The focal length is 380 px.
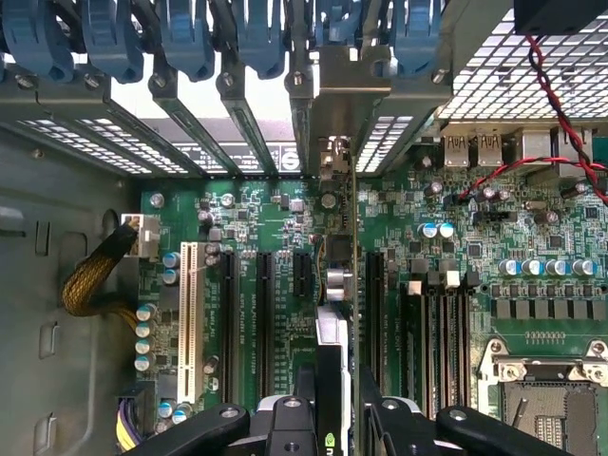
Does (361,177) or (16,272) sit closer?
(16,272)

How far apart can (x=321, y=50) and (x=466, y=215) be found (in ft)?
0.480

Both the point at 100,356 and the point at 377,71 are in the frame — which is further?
the point at 100,356

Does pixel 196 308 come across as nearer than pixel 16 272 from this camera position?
No

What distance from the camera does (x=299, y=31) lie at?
0.340 feet

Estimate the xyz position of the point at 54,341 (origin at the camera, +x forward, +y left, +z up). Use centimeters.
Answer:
(15.9, 10.7, -4.7)

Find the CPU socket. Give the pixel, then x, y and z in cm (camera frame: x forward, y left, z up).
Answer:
[546,398], at (20.3, -13.4, -9.1)

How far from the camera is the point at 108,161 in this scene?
0.179m

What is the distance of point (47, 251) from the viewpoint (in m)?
0.155

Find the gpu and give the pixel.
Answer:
(338, 286)

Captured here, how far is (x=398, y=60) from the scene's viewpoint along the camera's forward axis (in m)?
0.100

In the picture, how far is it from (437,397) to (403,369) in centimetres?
2.4

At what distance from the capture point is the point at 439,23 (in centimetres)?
9.3

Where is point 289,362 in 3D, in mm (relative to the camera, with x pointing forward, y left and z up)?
(211, 8, -74)

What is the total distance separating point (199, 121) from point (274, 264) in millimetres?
101

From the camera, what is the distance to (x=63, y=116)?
4.75 inches

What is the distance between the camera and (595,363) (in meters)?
0.203

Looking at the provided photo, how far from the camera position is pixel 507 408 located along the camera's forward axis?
203 mm

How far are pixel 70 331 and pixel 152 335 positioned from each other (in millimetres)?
49
